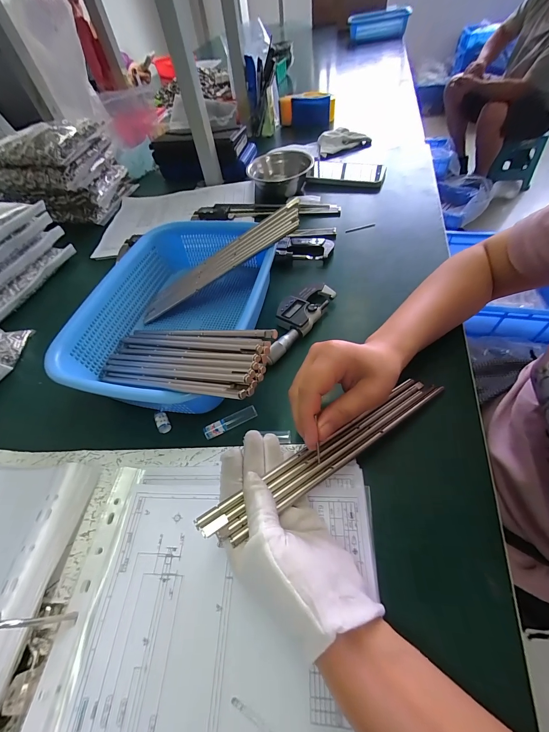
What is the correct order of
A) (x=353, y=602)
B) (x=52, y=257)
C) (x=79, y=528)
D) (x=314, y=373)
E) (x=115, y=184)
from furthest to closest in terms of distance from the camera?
(x=115, y=184), (x=52, y=257), (x=79, y=528), (x=314, y=373), (x=353, y=602)

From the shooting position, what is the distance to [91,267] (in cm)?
56.0

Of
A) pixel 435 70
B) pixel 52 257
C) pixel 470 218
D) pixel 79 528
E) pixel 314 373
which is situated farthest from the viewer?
pixel 435 70

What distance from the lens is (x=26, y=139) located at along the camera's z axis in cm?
51.4

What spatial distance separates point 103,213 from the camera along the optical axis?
0.598 meters

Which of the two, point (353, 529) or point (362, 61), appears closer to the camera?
point (353, 529)

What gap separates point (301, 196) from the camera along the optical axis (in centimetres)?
56.4

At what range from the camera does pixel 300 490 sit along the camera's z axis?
9.27 inches

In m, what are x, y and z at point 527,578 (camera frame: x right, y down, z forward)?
(0.276, 0.231, 0.322)

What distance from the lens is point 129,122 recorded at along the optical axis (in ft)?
2.206

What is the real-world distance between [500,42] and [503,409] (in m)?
1.710

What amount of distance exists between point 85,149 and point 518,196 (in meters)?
1.978

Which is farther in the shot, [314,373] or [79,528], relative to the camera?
[79,528]

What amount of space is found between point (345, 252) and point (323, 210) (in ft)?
0.390

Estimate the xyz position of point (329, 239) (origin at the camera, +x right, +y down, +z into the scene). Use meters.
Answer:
(0.088, -0.202, 0.472)

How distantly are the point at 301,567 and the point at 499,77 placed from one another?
7.073ft

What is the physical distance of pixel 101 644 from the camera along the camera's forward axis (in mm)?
219

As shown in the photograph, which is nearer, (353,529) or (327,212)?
(353,529)

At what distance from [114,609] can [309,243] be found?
485 millimetres

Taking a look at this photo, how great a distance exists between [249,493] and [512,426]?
0.992 feet

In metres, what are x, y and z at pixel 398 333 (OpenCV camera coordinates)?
(0.116, -0.031, 0.275)

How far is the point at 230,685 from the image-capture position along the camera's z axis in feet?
0.657

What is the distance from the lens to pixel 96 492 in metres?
0.295
